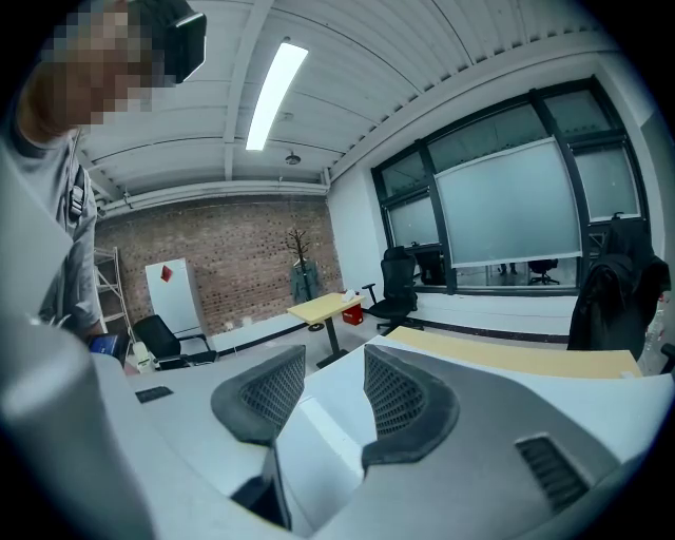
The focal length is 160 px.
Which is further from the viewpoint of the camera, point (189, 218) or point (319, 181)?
point (319, 181)

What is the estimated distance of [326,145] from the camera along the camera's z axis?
2.158m

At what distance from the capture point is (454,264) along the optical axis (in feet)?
6.232

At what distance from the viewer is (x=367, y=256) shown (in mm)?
2793

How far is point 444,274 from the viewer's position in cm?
202.2

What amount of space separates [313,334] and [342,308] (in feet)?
4.885

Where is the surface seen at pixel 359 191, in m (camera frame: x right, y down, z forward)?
(0.425, -1.362, 2.611)

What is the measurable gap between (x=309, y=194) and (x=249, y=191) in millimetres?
1224

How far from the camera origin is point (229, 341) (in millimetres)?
2243

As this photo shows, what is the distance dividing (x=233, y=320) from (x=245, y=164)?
2.545 m

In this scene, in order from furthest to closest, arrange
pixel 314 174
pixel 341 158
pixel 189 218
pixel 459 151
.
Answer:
pixel 314 174, pixel 341 158, pixel 189 218, pixel 459 151

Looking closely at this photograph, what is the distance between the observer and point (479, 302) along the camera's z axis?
61.83 inches

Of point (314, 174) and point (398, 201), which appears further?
point (314, 174)

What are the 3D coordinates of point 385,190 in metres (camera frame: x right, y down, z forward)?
(0.909, -1.416, 2.624)

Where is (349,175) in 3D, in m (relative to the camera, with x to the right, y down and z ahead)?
(0.276, -1.737, 2.705)

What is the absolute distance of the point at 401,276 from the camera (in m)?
2.064

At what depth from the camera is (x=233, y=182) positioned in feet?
6.643

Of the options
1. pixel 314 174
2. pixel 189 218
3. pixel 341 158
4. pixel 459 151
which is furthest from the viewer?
pixel 314 174

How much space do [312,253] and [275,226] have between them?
88.4 cm

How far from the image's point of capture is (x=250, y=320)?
247.5cm

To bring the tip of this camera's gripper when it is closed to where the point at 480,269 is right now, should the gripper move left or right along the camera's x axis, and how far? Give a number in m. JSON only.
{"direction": "right", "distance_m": 1.903}

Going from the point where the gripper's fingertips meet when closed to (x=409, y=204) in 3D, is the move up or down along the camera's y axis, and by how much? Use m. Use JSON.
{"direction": "up", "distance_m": 1.075}

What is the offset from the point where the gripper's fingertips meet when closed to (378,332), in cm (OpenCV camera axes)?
(64.8, 88.5, 212.2)

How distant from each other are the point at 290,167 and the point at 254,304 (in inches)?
98.91

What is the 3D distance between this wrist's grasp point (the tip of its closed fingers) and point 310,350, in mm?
2308

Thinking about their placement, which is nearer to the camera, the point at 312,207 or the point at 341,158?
the point at 341,158

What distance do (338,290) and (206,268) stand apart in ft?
8.285
